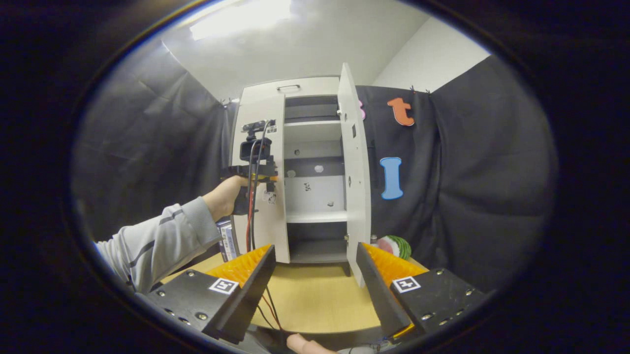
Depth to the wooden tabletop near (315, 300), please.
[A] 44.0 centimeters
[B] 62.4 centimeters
[A] 44.0 centimeters
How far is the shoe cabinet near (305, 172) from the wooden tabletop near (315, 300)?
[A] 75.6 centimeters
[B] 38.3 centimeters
[A] 75.6 centimeters
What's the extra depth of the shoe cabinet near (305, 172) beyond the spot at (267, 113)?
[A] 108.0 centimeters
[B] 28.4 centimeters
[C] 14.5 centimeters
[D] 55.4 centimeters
[B] 28.4 centimeters
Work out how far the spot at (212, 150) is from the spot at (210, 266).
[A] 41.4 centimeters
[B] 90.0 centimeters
[B] 90.0 centimeters
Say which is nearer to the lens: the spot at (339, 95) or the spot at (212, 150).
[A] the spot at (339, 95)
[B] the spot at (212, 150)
[A] the spot at (339, 95)
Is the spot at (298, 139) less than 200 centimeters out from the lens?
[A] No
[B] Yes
[B] Yes
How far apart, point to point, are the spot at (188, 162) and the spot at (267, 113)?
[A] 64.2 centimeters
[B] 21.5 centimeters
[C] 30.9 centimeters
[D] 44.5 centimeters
[A] 64.2 centimeters
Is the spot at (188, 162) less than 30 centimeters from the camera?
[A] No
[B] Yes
[A] No
